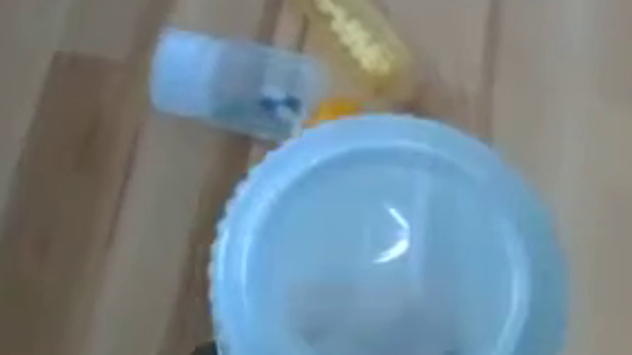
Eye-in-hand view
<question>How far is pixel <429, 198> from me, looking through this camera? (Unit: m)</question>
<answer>around 0.077 m</answer>
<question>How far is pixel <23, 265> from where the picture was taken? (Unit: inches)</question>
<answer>around 10.4 in</answer>
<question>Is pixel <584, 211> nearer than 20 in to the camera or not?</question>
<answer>yes</answer>
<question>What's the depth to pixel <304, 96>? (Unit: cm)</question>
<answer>around 28.5 cm</answer>
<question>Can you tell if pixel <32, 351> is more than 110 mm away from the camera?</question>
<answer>yes</answer>
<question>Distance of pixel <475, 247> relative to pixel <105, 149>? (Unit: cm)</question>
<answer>around 23.3 cm</answer>
